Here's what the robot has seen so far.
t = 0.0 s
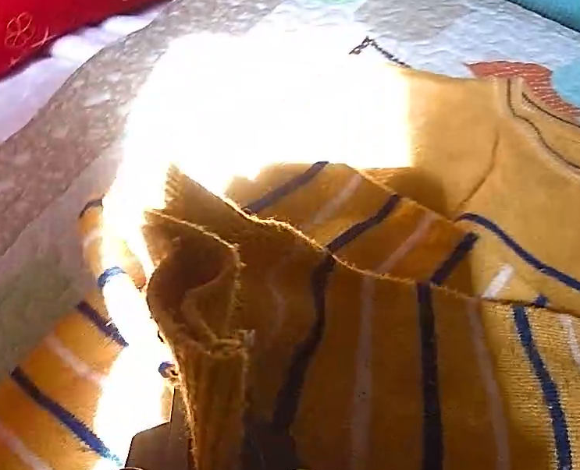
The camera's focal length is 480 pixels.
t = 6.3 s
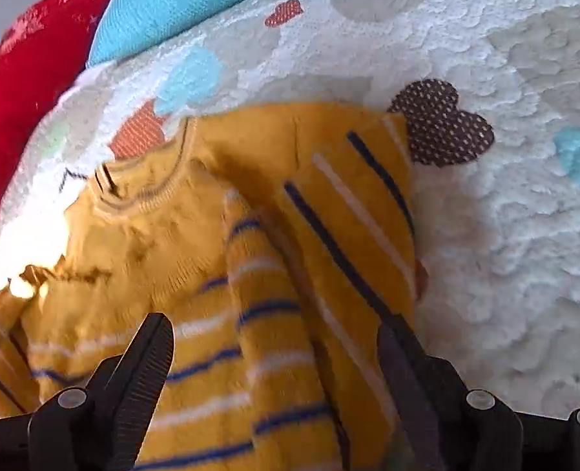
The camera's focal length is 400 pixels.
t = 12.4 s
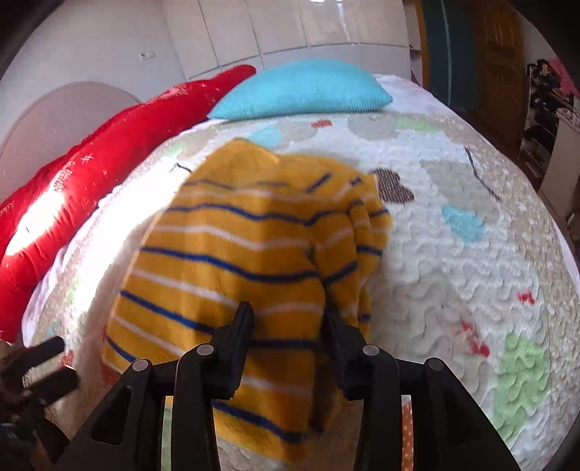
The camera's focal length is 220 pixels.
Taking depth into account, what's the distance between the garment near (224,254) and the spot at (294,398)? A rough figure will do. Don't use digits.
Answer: nine centimetres
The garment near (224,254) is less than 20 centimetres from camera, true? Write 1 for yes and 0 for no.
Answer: 1
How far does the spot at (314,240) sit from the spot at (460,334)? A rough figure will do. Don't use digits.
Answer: thirteen centimetres
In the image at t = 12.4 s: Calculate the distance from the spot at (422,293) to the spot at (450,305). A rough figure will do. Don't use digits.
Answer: three centimetres
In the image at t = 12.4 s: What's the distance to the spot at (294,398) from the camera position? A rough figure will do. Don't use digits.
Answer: nine centimetres
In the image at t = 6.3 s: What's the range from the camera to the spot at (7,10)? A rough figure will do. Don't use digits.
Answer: one hundred forty centimetres
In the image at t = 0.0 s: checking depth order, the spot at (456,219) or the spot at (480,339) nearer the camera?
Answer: the spot at (480,339)
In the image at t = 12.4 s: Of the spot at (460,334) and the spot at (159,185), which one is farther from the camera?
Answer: the spot at (159,185)
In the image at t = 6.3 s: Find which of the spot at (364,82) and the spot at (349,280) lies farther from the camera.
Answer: the spot at (364,82)
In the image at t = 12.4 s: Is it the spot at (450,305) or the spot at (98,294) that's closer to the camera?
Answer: the spot at (450,305)
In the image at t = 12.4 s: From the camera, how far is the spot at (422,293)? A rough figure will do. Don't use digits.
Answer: fifteen centimetres
